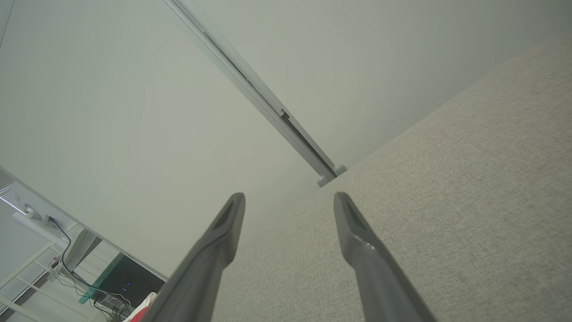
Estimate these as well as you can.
Based on this photo, what's the distance between the stand at (57, 236) and the point at (177, 168)? 1214 mm
Any idea how far the point at (433, 286) is from the point at (426, 127)? 264 mm
Range to the stand at (57, 236)? 1310 mm
Depth estimate for the point at (433, 286), please. 172 mm
How much distance separates the camera from the point at (430, 208)? 224 mm
Please tell me the depth of the point at (426, 127) as seen from the camera. 346 mm
Checking: how far is the point at (245, 305) from my camera right now? 325 mm
